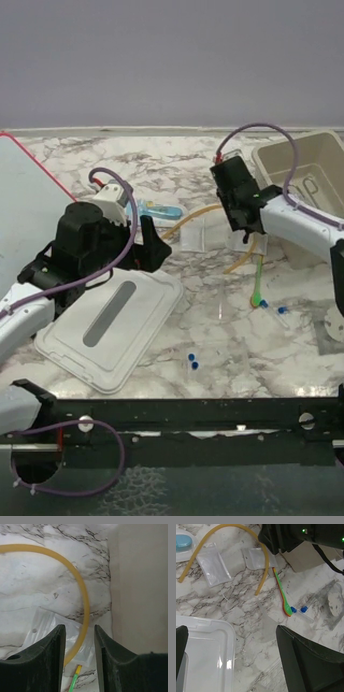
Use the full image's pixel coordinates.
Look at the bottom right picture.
Give the horizontal offset in the image from the fingertips to the white lid at pixel (206, 650). Reply in plain English.
The left/right displacement of the white lid at pixel (206, 650) relative to the tool tip is 5.6 centimetres left.
if the hand moves 2 centimetres straight ahead, does it still fall short of the white lid at pixel (206, 650)
yes
